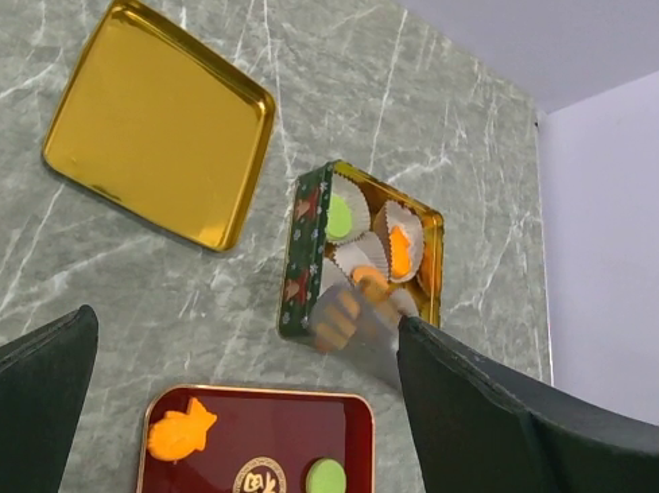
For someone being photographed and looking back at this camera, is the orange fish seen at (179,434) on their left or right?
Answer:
right
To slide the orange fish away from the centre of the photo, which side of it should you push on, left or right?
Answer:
right
